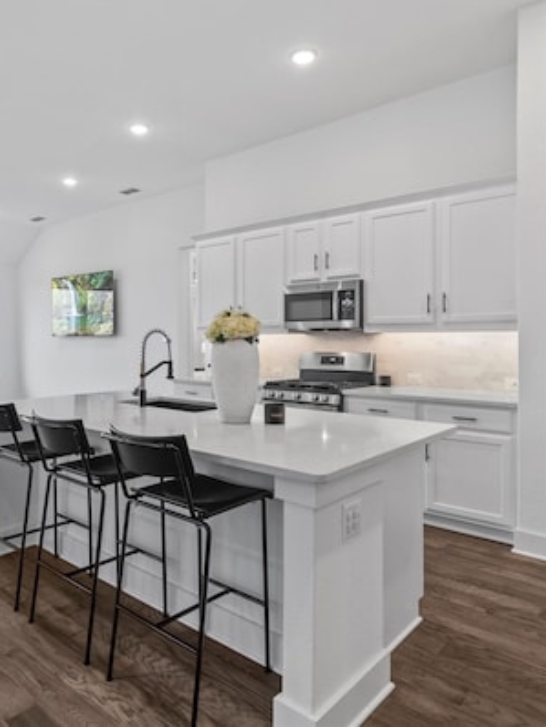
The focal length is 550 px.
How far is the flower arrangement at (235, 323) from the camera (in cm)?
248.8
